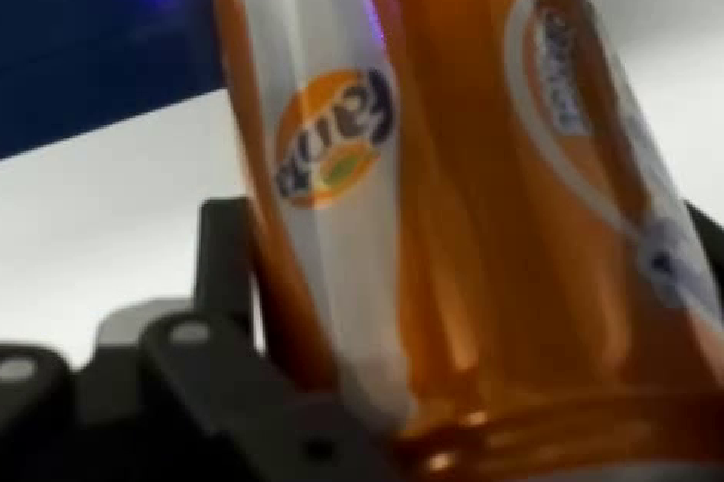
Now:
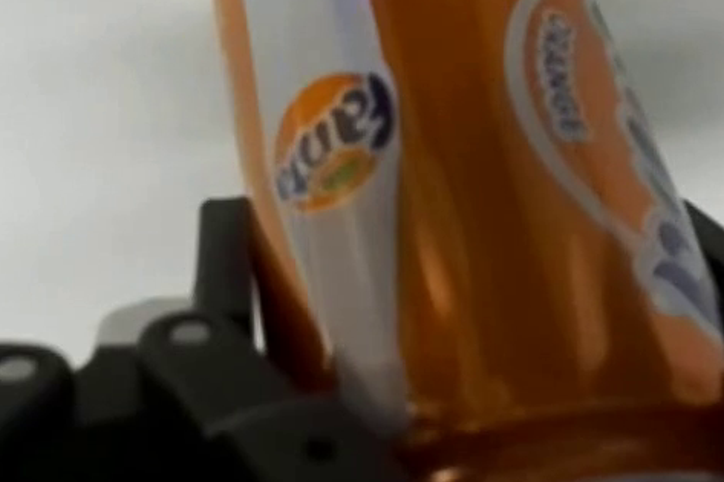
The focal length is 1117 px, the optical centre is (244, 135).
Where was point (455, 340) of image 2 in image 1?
moved
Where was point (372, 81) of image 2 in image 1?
moved
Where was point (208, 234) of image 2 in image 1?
on the gripper
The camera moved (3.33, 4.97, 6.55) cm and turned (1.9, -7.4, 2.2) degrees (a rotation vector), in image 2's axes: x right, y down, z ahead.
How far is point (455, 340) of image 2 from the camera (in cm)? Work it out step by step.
In image 1: it moved, so can't triangulate
Depth by eye ≈ 12.4 cm
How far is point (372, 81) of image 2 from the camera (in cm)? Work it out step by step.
In image 1: it moved, so can't triangulate
Depth by eye ≈ 14.3 cm
